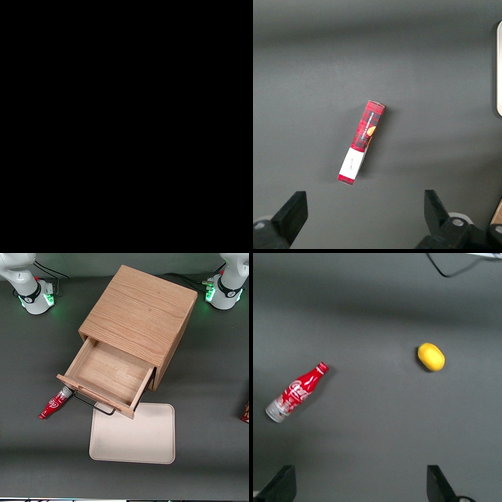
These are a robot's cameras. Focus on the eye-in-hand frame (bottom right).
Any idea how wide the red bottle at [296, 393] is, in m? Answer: 0.053
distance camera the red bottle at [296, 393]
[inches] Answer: 21.9
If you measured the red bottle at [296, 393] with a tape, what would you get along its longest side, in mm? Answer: 199
